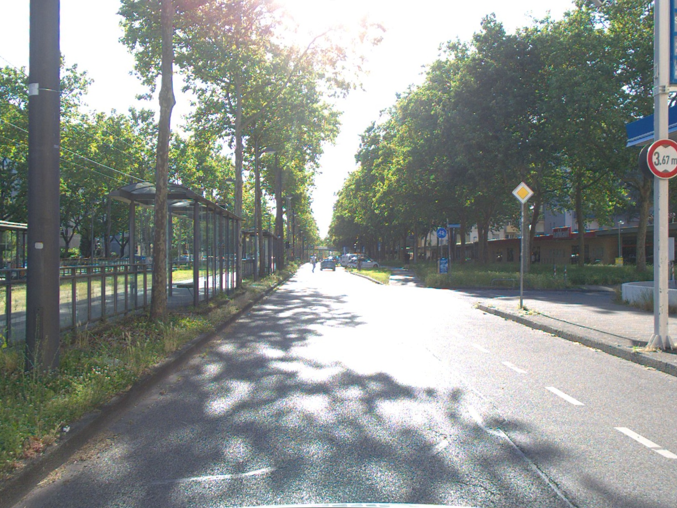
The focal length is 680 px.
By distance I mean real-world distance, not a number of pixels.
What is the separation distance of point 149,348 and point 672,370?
7151 millimetres

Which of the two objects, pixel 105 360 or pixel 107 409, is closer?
pixel 107 409

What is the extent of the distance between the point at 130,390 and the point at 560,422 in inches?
170

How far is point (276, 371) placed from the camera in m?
9.25

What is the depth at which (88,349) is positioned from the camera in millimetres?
9006

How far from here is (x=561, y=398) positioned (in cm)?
771

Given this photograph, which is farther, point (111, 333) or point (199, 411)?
point (111, 333)

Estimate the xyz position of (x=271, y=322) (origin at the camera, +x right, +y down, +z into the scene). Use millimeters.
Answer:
(-1564, 1516, 15869)

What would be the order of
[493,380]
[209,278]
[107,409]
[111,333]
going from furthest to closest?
[209,278] → [111,333] → [493,380] → [107,409]

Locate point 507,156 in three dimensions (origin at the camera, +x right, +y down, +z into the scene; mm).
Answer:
(9798, -5363, 39668)

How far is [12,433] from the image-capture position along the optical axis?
4.73 meters

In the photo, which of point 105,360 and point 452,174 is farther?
point 452,174

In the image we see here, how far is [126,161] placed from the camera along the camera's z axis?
5024 centimetres

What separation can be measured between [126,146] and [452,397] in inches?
1855

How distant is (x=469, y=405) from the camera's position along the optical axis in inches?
285

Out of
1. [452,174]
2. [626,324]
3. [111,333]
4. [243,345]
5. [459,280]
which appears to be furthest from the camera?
[452,174]

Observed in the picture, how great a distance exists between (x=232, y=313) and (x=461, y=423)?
34.7 ft

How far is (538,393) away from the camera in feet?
25.9

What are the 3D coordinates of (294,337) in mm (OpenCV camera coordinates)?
(-842, 1522, 13155)

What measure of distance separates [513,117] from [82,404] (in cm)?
3485

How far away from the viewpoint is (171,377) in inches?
337

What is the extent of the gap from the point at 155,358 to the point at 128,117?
5579 centimetres

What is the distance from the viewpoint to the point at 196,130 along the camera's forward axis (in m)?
33.5
